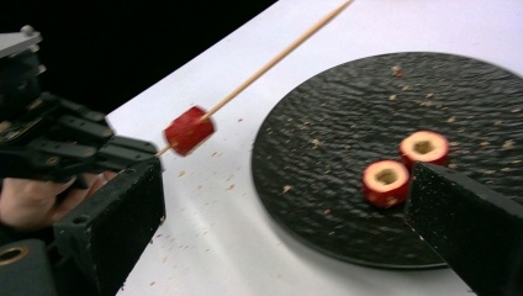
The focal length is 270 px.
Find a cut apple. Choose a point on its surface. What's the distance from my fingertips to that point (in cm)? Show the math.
Where the fingertips would meet: pixel (282, 163), depth: about 11.2 cm
Cut apple: pixel (385, 174), depth: about 17.6 cm
Ahead = object depth - fingertip depth = 17.6 - 11.2 = 6.4 cm
Right of the fingertips: about 7.3 cm
Down from the fingertips: about 1.1 cm
Distance = sqrt(ahead^2 + right^2 + down^2) = sqrt(6.4^2 + 7.3^2 + 1.1^2) = 9.8 cm
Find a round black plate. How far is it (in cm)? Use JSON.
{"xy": [338, 123], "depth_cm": 24.3}
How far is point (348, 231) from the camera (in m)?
0.17
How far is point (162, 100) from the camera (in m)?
0.45
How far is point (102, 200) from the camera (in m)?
0.07
